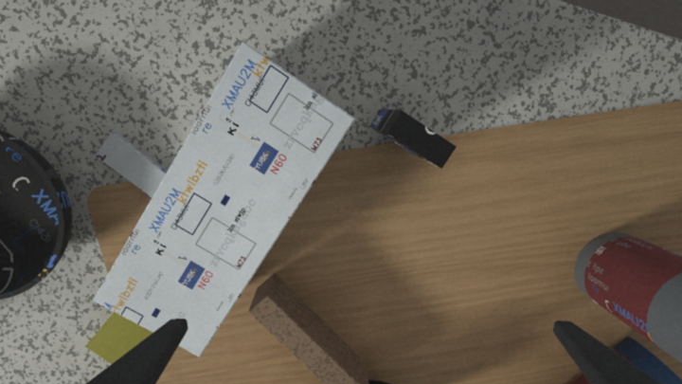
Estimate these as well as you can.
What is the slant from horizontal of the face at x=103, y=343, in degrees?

0

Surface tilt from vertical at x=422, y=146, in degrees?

90

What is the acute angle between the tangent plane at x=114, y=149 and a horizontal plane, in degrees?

0

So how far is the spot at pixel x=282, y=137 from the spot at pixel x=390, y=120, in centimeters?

6.0

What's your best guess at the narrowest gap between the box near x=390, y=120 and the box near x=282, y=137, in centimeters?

1.8

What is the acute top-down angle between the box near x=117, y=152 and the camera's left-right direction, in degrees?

40

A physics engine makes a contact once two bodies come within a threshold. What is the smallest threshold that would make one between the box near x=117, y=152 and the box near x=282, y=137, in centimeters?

0.5

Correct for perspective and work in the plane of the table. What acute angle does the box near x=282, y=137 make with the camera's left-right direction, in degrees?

56

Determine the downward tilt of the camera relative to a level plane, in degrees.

80

